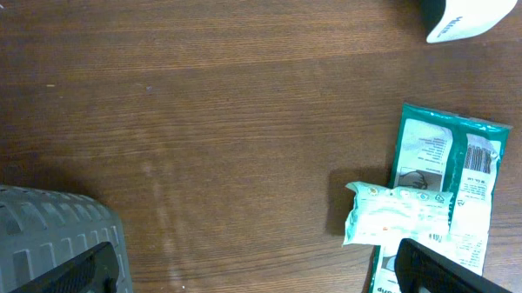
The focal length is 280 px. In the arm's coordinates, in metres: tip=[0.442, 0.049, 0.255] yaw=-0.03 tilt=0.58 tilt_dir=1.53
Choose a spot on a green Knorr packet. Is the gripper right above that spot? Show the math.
Green Knorr packet: at (450, 152)
Where the gripper would land: (254, 209)
Offset right in the image ≈ 0.247 m
Offset up in the image ≈ 0.075 m
Image right, in the arm's axes = (cos(yaw), sin(yaw)) = (cos(-0.03), sin(-0.03)) = (1.000, -0.030)
Image up, in the arm's axes = (-sin(yaw), cos(yaw)) = (0.030, 1.000)
Move = offset right · image right + offset up · image up = 0.247 · (1.000, -0.030) + 0.075 · (0.030, 1.000) = (0.249, 0.068) m
Target = tip + move = (0.442, 0.049) + (0.249, 0.068) = (0.691, 0.117) m
Length of the move = √(0.249² + 0.068²) = 0.258 m
Lined up (within 0.02 m)? 0.258 ≥ 0.02, so no
